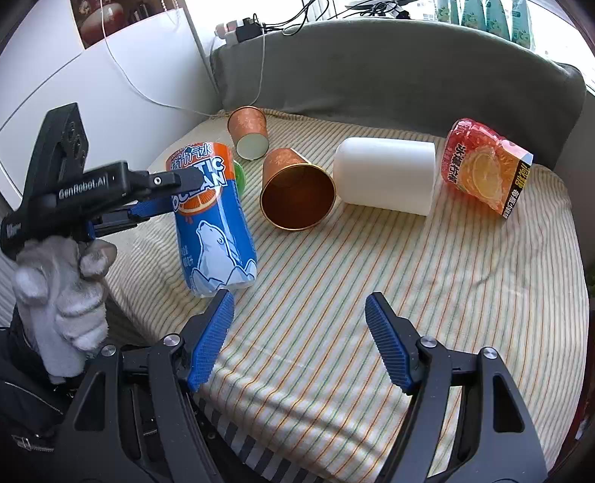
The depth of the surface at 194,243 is 15.8 centimeters.
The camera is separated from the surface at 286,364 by 15.5 centimeters.
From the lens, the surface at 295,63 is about 36.1 centimeters away.
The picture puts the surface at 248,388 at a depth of 14.4 centimeters.
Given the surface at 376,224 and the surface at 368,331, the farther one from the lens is the surface at 376,224.
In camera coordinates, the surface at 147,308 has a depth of 21.2 centimeters.
